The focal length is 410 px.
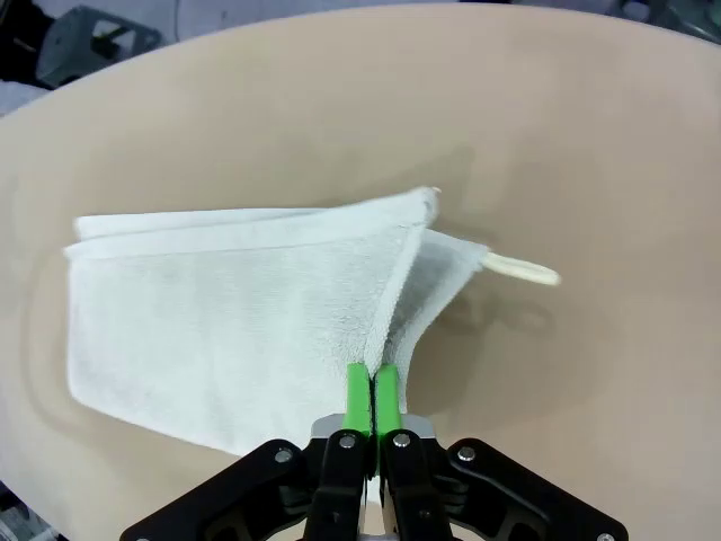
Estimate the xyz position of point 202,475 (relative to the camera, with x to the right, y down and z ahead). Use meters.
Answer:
(-0.133, 0.164, 0.296)

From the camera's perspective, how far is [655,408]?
0.200 meters

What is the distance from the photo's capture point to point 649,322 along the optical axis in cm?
19.9

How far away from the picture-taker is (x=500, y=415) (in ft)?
0.747

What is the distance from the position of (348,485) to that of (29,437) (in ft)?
1.853

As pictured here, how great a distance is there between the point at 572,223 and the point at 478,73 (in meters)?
0.103

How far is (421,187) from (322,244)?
6.5 cm

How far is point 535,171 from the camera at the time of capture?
212 millimetres

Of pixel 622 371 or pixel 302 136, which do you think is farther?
pixel 302 136

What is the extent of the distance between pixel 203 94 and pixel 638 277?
316 millimetres

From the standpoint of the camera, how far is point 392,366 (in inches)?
5.53

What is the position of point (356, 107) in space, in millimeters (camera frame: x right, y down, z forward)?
(-3, -105, 236)

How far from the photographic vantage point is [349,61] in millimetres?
235

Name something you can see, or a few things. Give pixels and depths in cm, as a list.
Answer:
- towel (225, 315): 25.0 cm

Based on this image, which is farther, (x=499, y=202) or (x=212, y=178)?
(x=212, y=178)

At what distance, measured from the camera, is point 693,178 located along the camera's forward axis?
183 millimetres

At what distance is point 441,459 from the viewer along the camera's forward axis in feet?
0.325

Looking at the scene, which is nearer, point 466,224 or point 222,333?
point 466,224
